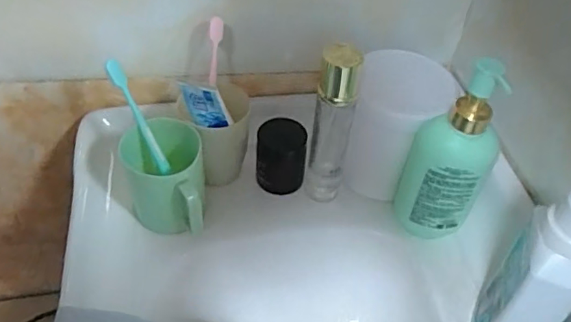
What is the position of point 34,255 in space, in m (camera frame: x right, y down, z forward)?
(-0.389, 0.146, 0.822)

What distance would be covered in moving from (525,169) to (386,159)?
0.153 metres

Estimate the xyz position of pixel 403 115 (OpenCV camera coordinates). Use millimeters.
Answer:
(121, -47, 521)

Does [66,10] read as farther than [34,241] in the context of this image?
No

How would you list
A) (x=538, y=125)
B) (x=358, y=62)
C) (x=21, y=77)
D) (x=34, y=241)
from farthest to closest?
(x=34, y=241)
(x=21, y=77)
(x=538, y=125)
(x=358, y=62)

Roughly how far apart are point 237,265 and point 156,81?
23.8 centimetres

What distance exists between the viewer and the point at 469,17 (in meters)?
0.655

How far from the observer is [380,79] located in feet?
1.805

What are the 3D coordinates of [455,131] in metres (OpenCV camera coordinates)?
(0.157, -0.028, 0.468)

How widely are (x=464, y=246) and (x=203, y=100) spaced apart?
0.318m

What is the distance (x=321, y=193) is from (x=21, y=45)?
366 mm

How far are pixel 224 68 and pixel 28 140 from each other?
263 millimetres

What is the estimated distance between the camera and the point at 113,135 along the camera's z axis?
0.611 metres

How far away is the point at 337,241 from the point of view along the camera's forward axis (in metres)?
0.578

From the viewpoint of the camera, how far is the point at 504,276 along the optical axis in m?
0.454

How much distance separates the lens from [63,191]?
0.746 metres

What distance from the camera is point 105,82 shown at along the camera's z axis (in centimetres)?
62.0

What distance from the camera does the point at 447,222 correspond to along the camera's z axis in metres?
0.537

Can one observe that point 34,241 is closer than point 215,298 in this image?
No

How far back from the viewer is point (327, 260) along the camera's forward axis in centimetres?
58.2

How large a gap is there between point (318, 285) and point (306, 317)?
0.038 metres

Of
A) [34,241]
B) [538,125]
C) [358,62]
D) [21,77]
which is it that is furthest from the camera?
[34,241]
